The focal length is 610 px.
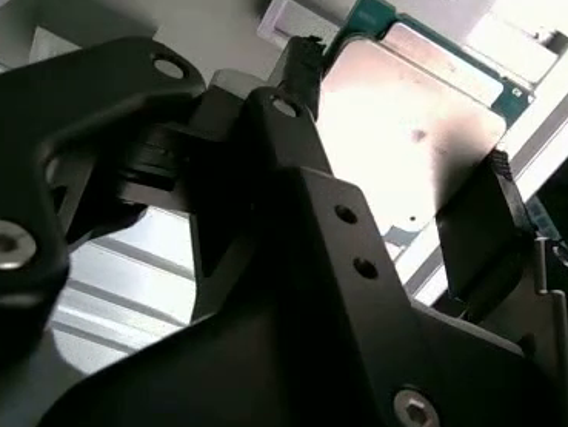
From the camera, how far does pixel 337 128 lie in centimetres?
14.3

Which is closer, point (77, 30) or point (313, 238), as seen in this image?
point (313, 238)

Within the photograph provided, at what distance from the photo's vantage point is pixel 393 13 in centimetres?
13.1

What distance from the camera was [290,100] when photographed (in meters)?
0.117

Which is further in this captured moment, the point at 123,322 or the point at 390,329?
the point at 123,322

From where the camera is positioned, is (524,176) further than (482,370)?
Yes

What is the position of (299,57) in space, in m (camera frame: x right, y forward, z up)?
(0.004, 0.139, 0.035)

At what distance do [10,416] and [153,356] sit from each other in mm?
15

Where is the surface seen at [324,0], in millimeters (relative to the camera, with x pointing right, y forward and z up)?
(16, 237, 81)

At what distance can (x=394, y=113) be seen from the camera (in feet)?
0.460

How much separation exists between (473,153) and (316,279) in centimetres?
8.2

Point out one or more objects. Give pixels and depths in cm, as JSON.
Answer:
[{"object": "cpu", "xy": [411, 125], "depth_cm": 14.2}]

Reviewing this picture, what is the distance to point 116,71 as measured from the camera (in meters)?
0.104

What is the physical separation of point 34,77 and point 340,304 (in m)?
0.056

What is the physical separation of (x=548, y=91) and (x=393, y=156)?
148 millimetres

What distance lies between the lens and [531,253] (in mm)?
125

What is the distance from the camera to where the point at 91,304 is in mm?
362

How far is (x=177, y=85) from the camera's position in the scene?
0.358ft
